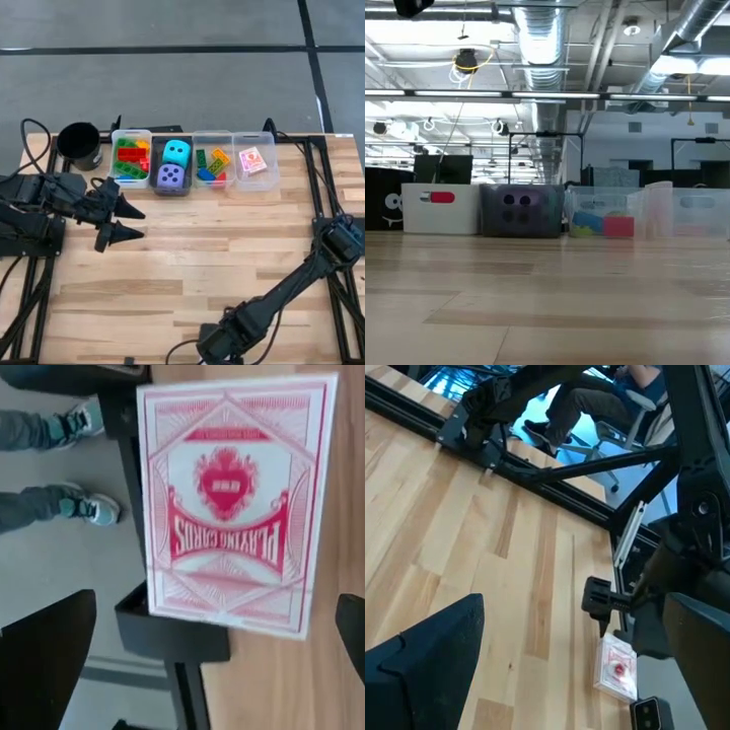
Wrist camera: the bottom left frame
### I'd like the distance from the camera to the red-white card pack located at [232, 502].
11.5 cm

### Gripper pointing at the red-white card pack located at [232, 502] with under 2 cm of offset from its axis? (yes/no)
no

